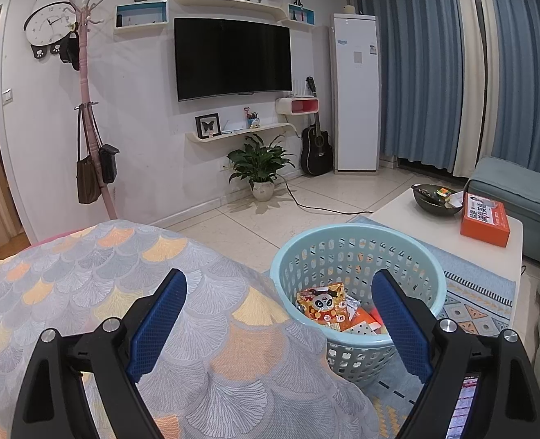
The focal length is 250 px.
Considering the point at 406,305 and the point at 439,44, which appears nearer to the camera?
the point at 406,305

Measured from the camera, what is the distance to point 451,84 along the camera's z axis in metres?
1.669

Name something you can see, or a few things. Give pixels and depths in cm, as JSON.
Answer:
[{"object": "white coffee table", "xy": [404, 211], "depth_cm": 97.6}, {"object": "potted plant", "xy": [261, 162], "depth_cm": 187.6}, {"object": "dark bowl", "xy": [435, 196], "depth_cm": 92.9}, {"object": "light blue plastic basket", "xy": [358, 244], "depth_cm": 45.3}, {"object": "guitar", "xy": [317, 145], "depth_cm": 244.3}, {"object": "orange box", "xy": [484, 220], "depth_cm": 71.1}]

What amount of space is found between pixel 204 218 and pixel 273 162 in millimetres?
678

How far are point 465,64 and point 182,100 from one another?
2465 millimetres

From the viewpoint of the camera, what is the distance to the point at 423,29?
5.235 ft

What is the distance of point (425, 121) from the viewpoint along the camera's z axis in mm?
2053

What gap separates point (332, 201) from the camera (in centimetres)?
200.3

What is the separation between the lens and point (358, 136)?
2326 mm

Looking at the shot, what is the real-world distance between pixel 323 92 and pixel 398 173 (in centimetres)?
120.3

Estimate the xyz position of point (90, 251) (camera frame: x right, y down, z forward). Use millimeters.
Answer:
(-241, 45, 274)

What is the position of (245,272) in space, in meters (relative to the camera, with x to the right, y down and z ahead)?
(-0.024, 0.052, 0.243)

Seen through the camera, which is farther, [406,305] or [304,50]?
[304,50]

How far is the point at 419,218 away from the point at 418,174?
1.881 metres

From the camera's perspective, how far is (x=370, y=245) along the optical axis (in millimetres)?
444

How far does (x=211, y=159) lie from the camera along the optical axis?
1.870m

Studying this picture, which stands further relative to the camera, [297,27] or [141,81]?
[297,27]

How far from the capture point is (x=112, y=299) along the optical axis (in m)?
0.207
